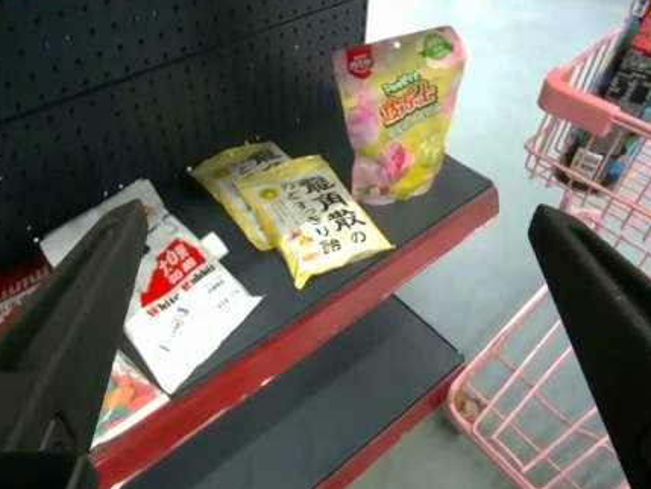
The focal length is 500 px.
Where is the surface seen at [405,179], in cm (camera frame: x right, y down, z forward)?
(10.3, -8.2, 64.1)

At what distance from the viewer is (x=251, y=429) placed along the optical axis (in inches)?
32.26

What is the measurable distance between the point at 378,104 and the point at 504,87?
158.9 centimetres

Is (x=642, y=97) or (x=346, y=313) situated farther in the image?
(x=346, y=313)

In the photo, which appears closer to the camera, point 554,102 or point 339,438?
point 554,102

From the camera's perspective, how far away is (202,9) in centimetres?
57.9

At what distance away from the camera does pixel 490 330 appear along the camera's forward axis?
111.5 cm

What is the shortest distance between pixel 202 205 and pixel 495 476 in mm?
706

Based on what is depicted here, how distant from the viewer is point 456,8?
8.228ft

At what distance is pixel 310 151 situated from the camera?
28.99 inches

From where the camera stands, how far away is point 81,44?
51.1 cm

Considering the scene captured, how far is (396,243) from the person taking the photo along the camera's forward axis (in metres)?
0.606

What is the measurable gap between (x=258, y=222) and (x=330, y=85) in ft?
0.969

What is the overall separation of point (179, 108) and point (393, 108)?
272 mm

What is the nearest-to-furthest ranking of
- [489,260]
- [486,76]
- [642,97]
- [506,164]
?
[642,97], [489,260], [506,164], [486,76]

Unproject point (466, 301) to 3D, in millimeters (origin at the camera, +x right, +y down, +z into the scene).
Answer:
(327, 135, 1164)

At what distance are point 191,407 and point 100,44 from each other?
39.6cm

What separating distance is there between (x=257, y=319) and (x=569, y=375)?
0.777m

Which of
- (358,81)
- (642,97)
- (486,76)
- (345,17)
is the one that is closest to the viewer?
(642,97)

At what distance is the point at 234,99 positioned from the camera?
0.677m

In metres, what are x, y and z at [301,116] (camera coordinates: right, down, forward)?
(-0.039, -0.200, 0.775)

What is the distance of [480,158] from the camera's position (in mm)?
1627

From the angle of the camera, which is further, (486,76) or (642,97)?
(486,76)
